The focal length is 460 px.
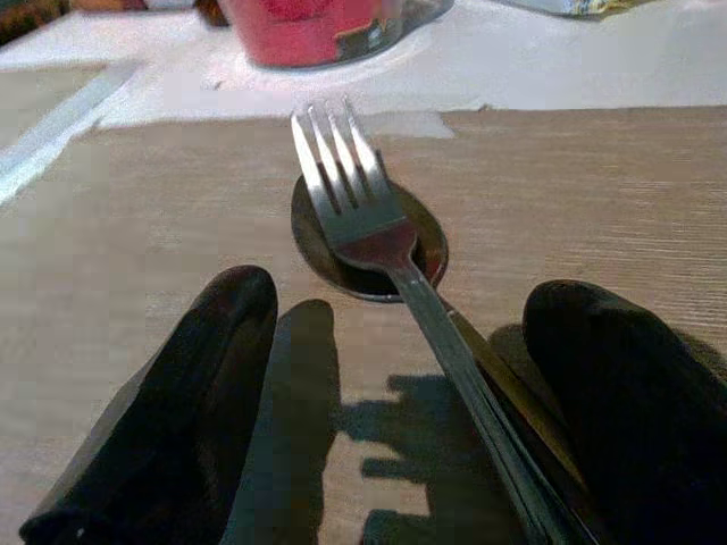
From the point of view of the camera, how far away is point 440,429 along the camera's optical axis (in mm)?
97

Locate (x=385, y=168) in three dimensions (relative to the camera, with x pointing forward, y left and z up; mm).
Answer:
(169, -9, 37)

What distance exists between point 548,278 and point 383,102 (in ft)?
0.423

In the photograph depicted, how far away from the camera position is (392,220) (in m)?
0.131

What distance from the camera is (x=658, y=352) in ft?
0.220

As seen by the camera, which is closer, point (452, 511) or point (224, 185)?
point (452, 511)

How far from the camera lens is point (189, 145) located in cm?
20.7

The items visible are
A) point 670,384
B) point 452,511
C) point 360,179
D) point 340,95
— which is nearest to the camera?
point 670,384

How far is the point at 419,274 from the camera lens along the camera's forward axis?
119 mm

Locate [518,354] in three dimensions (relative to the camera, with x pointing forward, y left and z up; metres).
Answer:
(0.106, -0.036, -0.020)

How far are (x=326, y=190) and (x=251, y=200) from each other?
0.037m

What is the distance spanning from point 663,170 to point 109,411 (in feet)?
0.535

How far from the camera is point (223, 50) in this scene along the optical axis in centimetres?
30.4

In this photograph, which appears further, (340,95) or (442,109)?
(340,95)

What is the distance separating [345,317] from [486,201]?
0.061 meters

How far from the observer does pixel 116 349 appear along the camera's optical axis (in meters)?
0.127

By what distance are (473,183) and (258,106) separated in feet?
0.430

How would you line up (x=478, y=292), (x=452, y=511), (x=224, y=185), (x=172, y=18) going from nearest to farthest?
(x=452, y=511), (x=478, y=292), (x=224, y=185), (x=172, y=18)

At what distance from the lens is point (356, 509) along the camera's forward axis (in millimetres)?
89

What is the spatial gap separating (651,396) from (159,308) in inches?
4.90

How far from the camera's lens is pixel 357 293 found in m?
0.125

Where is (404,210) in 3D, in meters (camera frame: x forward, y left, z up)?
(0.145, -0.014, 0.018)

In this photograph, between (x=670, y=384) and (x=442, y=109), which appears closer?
(x=670, y=384)
